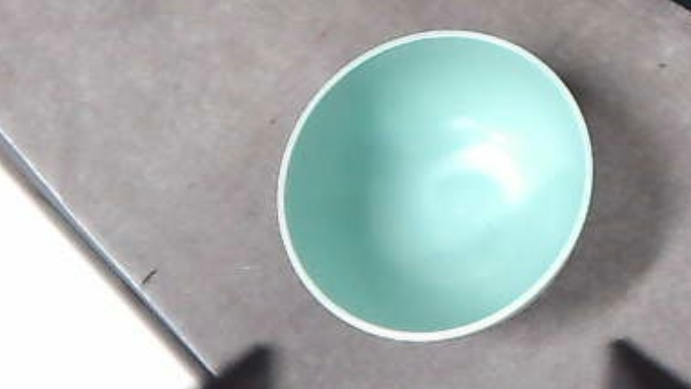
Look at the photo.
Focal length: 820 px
Prompt: The distance from the gripper fingertips to the teal bowl @ <437, 184> is what?
Response: The teal bowl @ <437, 184> is 229 millimeters away.

